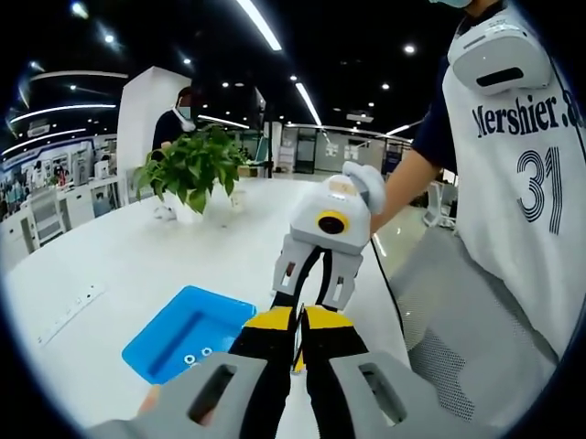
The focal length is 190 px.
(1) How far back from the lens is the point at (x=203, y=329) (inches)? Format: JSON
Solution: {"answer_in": 9}
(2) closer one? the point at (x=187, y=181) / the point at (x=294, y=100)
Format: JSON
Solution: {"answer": "point at (x=187, y=181)"}
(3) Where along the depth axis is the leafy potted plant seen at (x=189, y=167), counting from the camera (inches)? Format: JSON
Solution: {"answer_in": 18}
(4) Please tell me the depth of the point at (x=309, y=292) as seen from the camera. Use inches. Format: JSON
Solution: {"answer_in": 14}
